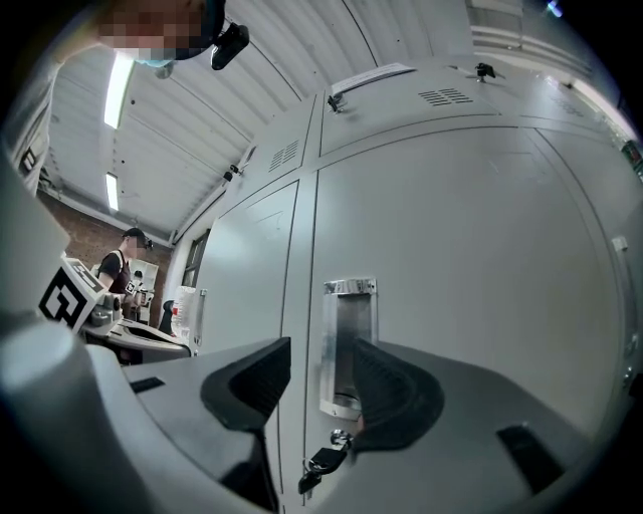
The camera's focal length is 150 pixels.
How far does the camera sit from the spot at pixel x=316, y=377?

Roughly 0.100 metres.

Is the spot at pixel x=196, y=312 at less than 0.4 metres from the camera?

Yes.

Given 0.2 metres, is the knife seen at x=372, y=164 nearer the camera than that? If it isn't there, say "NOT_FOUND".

NOT_FOUND

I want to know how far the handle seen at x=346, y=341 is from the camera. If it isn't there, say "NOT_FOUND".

Roughly 0.111 metres.

